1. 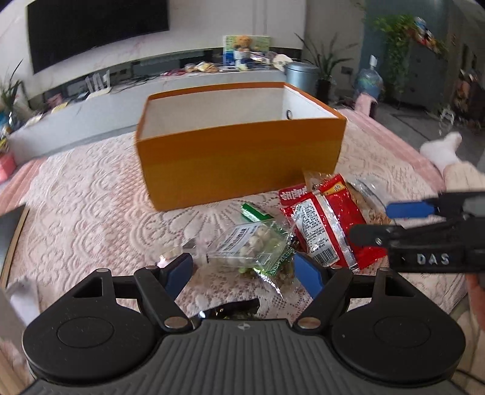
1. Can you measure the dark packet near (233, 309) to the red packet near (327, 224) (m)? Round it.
0.13
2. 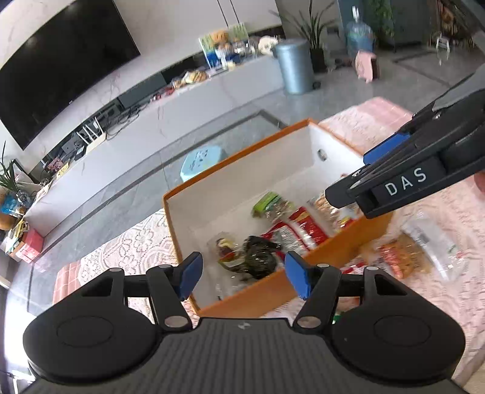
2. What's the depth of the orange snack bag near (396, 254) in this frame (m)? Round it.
0.25
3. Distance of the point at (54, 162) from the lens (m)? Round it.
1.41
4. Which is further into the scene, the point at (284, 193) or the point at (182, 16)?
point at (182, 16)
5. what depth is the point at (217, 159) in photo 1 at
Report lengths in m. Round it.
0.28
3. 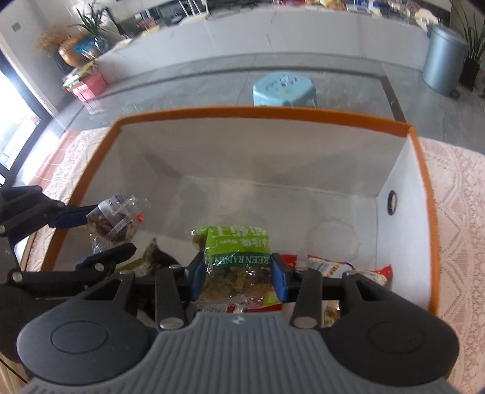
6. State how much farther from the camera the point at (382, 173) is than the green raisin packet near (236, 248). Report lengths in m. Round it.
0.06
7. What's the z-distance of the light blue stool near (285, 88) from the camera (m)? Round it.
0.75
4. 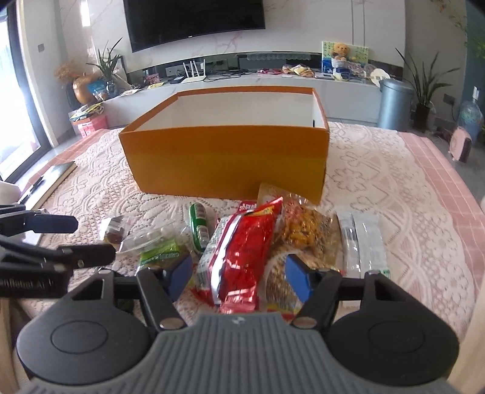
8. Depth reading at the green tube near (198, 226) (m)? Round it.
0.27
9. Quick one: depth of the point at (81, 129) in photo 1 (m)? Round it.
1.37
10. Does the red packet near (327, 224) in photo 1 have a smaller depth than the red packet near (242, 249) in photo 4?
no
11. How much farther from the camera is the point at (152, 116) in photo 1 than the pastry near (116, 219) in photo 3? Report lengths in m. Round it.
0.24
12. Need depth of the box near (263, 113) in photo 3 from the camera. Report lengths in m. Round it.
0.16
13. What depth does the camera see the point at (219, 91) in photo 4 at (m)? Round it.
0.42
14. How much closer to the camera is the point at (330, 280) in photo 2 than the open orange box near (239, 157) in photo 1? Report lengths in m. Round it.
0.20
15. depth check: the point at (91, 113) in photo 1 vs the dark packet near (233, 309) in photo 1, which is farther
point at (91, 113) in photo 1
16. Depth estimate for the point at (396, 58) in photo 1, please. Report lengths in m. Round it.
1.70
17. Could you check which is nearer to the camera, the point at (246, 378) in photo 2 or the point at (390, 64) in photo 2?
point at (246, 378) in photo 2
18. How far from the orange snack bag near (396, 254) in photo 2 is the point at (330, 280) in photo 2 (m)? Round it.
0.24
